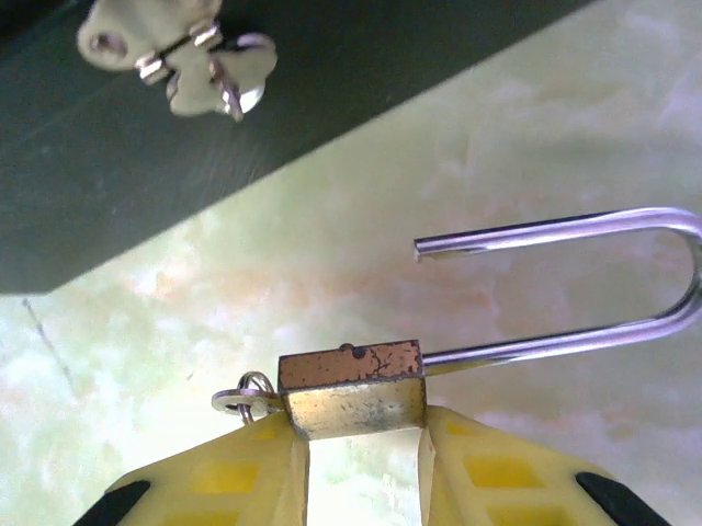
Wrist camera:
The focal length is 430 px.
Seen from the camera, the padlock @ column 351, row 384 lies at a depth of 7.8 centimeters.
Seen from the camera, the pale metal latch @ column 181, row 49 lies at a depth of 7.1 centimeters.
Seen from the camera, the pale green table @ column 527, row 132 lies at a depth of 12.4 centimeters.
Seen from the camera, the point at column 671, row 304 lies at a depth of 11.4 centimeters.
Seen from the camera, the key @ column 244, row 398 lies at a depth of 9.2 centimeters.
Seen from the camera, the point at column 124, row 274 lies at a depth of 15.0 centimeters.
